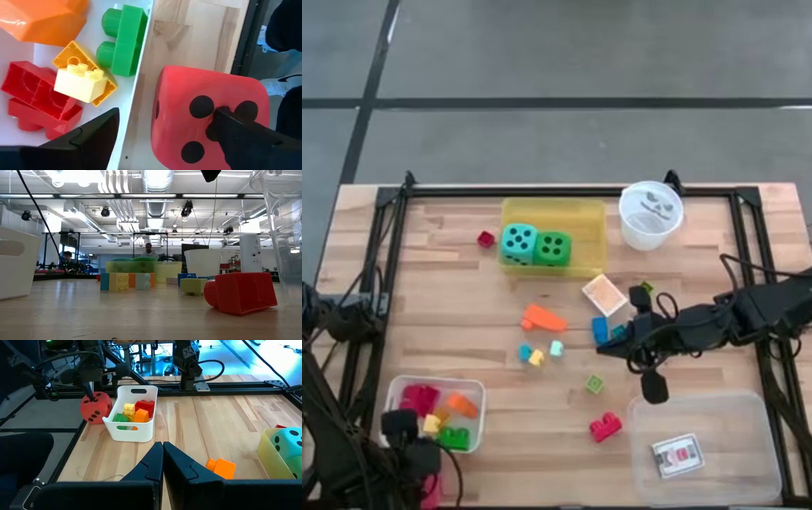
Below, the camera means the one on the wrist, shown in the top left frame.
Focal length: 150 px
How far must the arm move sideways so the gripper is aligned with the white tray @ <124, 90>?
left by 4.3 cm
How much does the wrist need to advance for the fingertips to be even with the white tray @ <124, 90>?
around 7.1 cm
